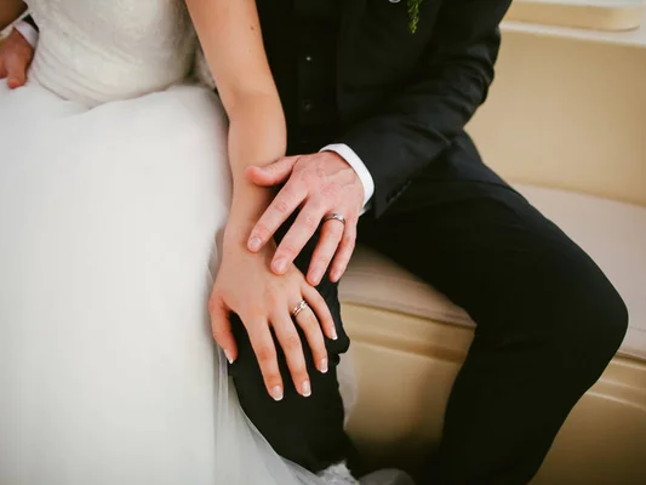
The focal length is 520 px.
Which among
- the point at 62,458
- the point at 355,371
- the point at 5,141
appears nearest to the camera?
the point at 62,458

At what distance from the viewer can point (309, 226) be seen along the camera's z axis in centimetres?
59

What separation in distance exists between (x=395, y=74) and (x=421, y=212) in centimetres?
22

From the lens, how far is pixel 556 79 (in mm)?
1082

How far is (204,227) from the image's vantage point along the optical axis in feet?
2.02

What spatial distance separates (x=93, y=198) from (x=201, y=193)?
123 millimetres

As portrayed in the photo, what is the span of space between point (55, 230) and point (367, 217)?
0.45 m

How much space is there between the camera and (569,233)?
92 centimetres

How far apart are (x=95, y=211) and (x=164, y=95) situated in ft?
0.77

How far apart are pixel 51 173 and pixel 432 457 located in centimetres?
69

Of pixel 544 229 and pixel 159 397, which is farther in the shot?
pixel 544 229

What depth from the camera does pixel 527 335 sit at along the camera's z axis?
69cm

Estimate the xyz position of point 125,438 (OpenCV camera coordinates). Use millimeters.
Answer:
(-201, 199, 525)

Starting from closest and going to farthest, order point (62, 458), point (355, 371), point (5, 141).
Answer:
point (62, 458) < point (5, 141) < point (355, 371)

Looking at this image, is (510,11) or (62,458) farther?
(510,11)

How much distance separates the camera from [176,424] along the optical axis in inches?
21.5

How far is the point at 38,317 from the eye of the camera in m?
0.53

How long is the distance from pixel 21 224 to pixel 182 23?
358 millimetres

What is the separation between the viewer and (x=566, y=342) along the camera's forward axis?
0.67 m

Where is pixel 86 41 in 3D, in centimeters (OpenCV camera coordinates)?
(-33, -28, 72)

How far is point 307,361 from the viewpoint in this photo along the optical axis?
62 cm

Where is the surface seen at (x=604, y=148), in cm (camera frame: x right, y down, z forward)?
(59, -20, 110)

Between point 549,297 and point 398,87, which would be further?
point 398,87
